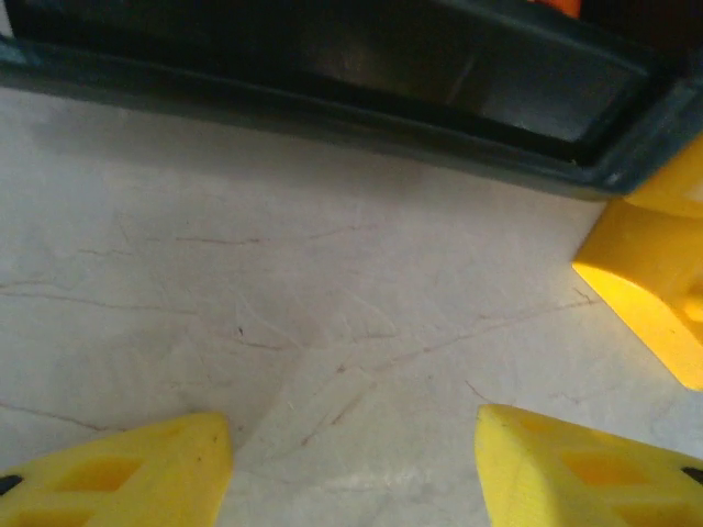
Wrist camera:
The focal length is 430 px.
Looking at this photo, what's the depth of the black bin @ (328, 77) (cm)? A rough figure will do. 6
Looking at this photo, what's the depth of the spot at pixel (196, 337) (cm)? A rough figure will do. 9
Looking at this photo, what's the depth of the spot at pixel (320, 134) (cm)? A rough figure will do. 6
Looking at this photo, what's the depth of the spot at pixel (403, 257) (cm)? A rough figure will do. 10
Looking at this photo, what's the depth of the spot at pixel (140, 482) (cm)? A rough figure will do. 6
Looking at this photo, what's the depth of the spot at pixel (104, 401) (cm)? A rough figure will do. 9
